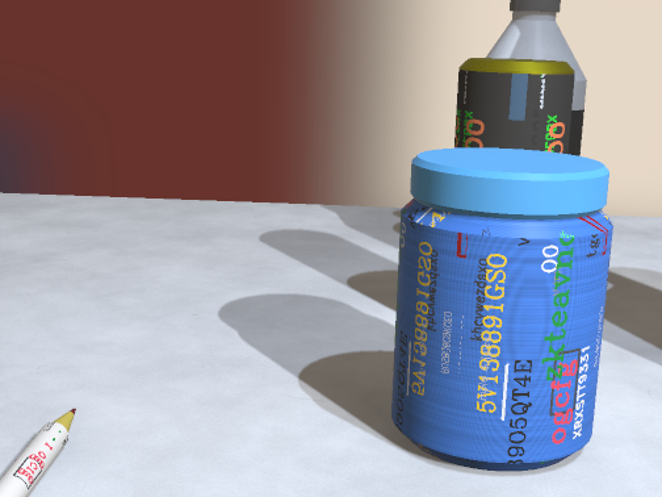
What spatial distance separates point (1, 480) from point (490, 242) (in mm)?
168

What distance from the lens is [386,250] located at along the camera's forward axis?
644mm

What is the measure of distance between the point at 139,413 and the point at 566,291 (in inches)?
6.61

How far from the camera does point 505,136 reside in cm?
42.3

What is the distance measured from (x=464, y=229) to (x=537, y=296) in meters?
0.03

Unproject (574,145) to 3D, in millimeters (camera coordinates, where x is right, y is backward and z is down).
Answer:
(147, -570, -62)

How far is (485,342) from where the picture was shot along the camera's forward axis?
1.014ft

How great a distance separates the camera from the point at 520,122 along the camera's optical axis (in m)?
0.42

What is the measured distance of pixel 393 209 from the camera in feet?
2.59

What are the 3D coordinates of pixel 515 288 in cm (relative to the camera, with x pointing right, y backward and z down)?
(5.9, -30.3, 1.3)

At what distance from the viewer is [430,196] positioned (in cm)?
31.6

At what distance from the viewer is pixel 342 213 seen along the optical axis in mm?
767

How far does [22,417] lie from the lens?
357 millimetres

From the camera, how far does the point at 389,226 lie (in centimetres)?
72.2

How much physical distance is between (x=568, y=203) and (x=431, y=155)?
54 millimetres

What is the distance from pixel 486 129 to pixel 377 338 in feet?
0.37

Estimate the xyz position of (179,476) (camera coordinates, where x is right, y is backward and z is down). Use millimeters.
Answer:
(-50, -314, 76)

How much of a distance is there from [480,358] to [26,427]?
0.17m
